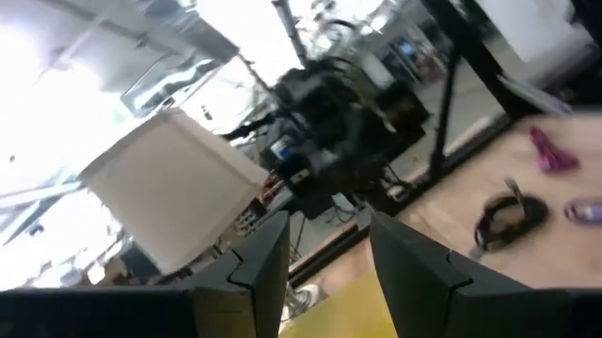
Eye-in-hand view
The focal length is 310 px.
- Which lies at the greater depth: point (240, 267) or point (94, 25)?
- Point (94, 25)
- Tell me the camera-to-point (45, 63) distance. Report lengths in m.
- 2.64 m
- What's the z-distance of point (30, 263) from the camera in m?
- 3.71 m
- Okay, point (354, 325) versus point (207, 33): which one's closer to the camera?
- Point (354, 325)
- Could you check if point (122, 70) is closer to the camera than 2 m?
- Nope
